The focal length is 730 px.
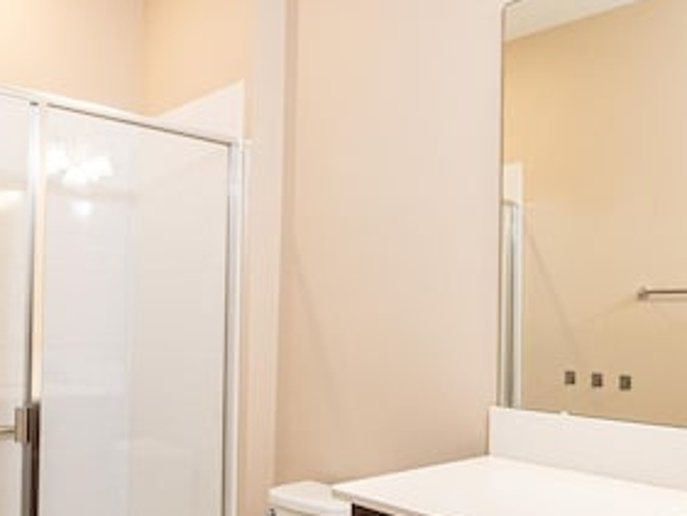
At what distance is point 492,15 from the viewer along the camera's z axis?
1.98 meters

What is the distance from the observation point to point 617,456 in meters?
1.60

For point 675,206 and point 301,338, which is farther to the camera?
point 301,338

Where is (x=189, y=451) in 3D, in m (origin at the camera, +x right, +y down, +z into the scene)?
(-0.55, 0.70, 2.60)

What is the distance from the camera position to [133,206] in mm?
2744

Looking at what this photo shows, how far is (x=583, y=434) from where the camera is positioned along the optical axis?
1675 mm

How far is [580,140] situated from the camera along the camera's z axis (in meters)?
1.78

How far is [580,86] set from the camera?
70.5 inches

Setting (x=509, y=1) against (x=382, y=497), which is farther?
(x=509, y=1)

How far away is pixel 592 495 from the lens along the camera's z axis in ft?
4.78

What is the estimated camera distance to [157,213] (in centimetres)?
274

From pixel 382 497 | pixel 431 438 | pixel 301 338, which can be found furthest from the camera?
pixel 301 338

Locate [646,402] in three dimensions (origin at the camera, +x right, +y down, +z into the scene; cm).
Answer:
(68, 33, 159)

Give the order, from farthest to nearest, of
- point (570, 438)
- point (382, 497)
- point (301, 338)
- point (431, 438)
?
1. point (301, 338)
2. point (431, 438)
3. point (570, 438)
4. point (382, 497)

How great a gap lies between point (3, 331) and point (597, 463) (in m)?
1.87

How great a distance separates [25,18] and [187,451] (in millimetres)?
1781

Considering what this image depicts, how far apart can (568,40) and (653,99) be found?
10.8 inches

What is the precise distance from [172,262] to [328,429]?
870mm

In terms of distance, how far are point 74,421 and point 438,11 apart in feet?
5.96

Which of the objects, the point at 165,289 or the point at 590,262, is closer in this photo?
the point at 590,262

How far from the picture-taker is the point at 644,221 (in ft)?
5.39

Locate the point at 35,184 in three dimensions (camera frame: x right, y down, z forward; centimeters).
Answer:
(-95, -22, 233)

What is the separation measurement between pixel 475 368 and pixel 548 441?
11.6 inches
